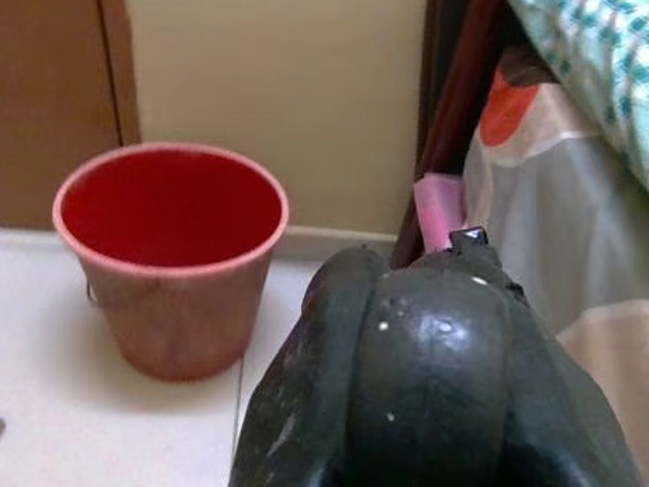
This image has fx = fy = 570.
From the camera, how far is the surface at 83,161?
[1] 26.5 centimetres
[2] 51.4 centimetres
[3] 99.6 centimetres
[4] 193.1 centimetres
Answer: 3
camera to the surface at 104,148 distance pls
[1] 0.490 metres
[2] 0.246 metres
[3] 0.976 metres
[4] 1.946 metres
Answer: 3
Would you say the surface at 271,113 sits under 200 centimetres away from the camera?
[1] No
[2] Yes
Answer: 2
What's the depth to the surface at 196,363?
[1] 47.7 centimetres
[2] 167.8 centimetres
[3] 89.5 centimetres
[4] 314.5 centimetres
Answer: 3
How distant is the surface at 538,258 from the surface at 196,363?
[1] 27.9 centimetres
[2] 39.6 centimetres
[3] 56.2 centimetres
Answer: 3
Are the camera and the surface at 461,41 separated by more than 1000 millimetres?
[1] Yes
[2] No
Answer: 2
